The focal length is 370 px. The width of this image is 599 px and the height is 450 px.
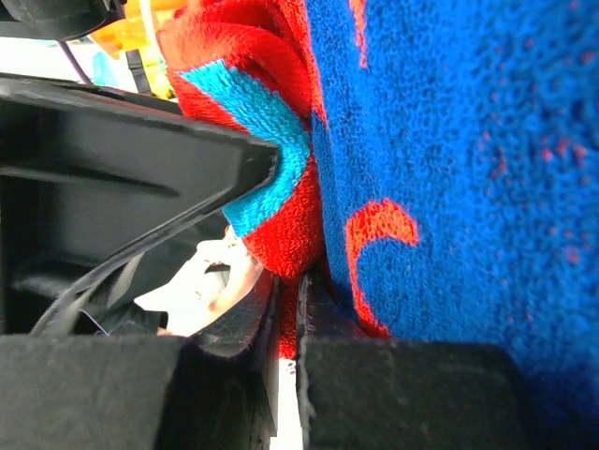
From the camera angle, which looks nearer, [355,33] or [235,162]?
[355,33]

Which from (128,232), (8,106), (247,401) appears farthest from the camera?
(128,232)

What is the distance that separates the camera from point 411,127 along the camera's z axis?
69 mm

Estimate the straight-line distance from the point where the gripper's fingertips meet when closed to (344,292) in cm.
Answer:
4.4

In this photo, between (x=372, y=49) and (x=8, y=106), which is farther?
(x=8, y=106)

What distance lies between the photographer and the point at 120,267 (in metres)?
0.167

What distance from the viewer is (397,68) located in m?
0.068

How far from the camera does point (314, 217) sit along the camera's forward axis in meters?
0.121

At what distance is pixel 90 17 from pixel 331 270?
0.266 metres

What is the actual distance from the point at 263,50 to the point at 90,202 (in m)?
0.075

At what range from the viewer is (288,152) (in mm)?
115

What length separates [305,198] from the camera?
0.117m

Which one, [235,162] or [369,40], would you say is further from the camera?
[235,162]

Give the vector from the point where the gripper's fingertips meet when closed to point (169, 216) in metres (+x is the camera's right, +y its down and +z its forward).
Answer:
(-0.040, -0.021, -0.028)

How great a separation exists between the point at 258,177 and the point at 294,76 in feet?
0.106

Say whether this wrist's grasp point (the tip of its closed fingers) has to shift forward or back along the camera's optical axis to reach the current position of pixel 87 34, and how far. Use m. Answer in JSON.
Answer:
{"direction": "forward", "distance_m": 0.114}

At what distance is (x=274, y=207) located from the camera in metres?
0.119

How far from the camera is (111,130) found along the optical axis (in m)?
0.113

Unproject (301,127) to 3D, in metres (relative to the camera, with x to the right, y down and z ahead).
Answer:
(-0.002, -0.029, 0.114)

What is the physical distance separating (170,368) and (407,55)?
0.061 meters

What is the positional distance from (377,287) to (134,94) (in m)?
0.126

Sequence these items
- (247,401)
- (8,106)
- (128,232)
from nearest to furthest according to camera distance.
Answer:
(247,401), (8,106), (128,232)

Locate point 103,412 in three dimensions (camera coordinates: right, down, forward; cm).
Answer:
(-1.7, 1.5, 3.0)

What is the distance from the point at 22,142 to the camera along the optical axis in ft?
0.356

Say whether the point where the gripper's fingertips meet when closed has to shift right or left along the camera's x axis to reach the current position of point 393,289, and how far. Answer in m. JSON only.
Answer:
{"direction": "right", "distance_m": 0.025}

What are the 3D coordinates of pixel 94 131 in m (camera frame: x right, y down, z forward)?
(-0.066, -0.028, 0.113)

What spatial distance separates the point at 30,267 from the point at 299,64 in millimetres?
110
